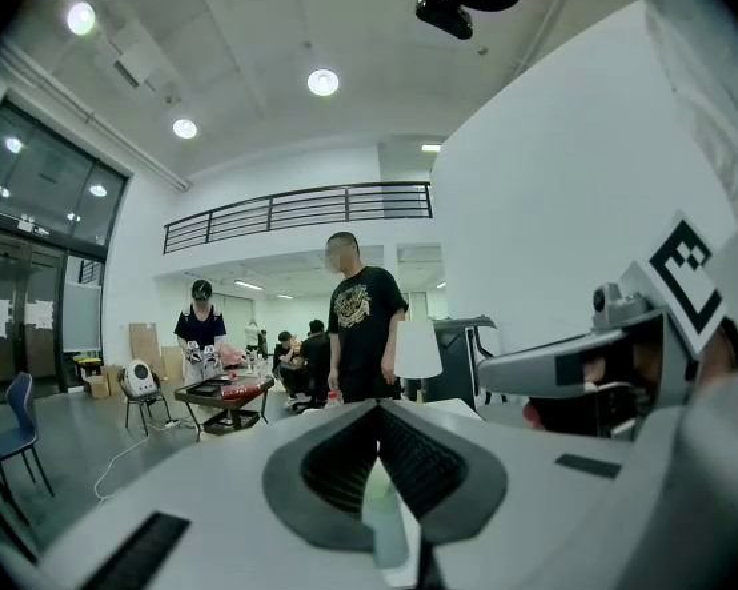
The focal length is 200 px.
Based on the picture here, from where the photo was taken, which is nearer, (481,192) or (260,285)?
(481,192)

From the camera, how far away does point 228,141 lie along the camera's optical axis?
11.396ft

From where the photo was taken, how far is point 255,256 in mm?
3320

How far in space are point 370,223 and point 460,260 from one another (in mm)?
1587

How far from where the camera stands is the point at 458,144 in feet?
7.153

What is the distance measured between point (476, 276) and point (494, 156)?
133.3 cm

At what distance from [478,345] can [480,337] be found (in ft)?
0.251

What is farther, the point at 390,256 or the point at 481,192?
the point at 390,256

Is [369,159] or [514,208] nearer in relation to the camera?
[514,208]

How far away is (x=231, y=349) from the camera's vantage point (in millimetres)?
5770

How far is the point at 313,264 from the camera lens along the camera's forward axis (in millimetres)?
4078

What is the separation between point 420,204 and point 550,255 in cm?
274.8

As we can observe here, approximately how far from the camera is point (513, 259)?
1556 mm

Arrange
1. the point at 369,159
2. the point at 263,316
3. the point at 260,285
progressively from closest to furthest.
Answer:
1. the point at 369,159
2. the point at 260,285
3. the point at 263,316

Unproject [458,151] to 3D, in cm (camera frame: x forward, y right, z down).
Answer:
(221.8, 118.1, -192.7)

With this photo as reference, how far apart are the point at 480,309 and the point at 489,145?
1802mm

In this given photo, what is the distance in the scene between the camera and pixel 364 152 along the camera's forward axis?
149.20 inches

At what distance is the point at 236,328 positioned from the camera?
6436 mm

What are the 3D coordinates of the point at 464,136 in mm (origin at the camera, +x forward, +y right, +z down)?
(2016, 1184, -2012)

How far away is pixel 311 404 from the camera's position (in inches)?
87.64

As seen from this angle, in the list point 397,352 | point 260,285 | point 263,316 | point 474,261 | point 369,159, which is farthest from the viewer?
point 263,316

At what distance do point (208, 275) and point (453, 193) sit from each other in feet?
17.843

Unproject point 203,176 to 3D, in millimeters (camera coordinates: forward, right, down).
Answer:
(3845, -4191, -3014)
